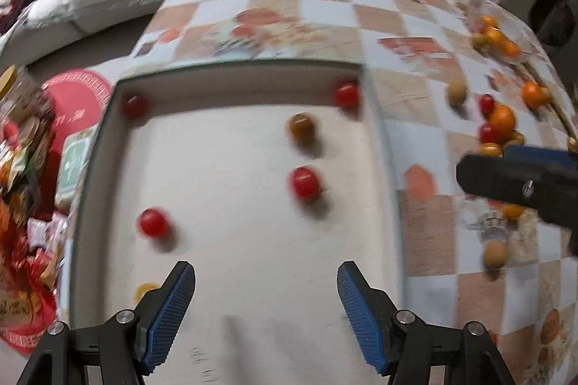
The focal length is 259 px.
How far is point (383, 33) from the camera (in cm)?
22.9
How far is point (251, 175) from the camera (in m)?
0.182
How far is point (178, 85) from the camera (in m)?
0.195
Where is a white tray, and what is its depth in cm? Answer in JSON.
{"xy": [247, 330], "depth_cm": 14.8}
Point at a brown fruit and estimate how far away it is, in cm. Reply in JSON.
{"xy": [302, 127], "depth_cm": 17.2}
